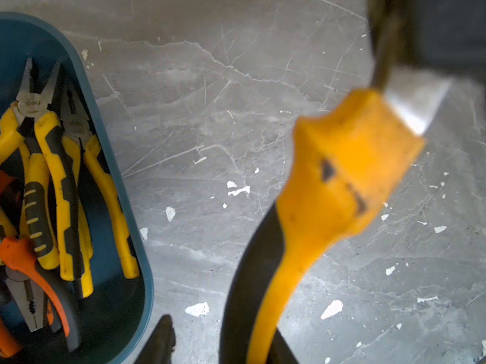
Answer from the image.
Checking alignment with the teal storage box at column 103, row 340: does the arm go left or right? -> Left.
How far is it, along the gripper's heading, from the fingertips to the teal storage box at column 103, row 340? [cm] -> 6.1 centimetres.
